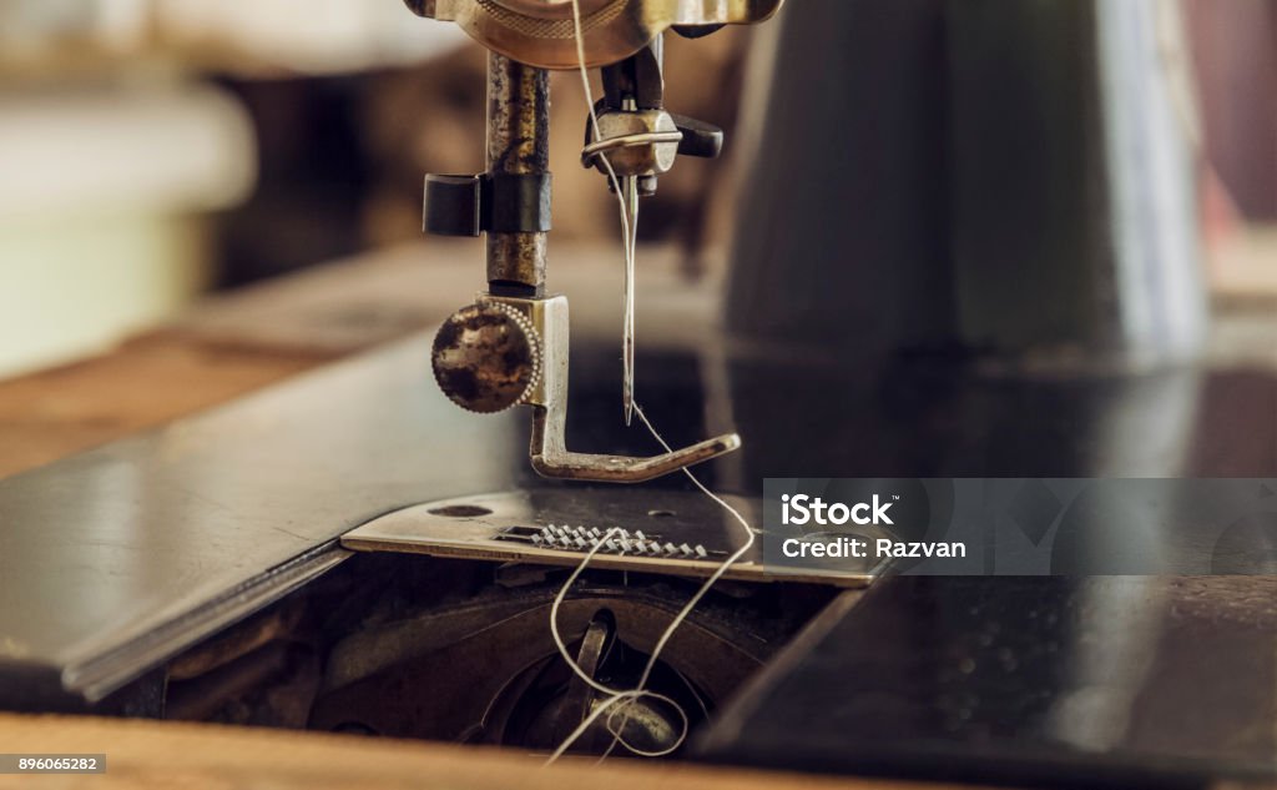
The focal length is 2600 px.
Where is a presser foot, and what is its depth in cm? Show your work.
Location: (539, 381)
Edge pixels: (447, 320), (667, 473)
Span in pixels = sqrt((667 - 447)^2 + (473 - 320)^2) = 268 px
True span: about 2.8 cm
Depth = focal length * true span / span in pixels = 2600 * 2.8 / 268 = 27.2 cm
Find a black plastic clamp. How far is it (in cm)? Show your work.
Location: (486, 204)
Edge pixels: (424, 206), (549, 201)
Span in pixels = sqrt((549 - 424)^2 + (206 - 201)^2) = 125 px
True span: about 1.3 cm
Depth = focal length * true span / span in pixels = 2600 * 1.3 / 125 = 27.0 cm
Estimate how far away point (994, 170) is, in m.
0.39
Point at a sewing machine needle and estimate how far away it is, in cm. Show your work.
Location: (629, 297)
Edge pixels: (629, 424), (631, 176)
Span in pixels = sqrt((631 - 629)^2 + (424 - 176)^2) = 248 px
True span: about 2.6 cm
Depth = focal length * true span / span in pixels = 2600 * 2.6 / 248 = 27.3 cm
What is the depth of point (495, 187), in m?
0.27
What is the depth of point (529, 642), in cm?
28.2
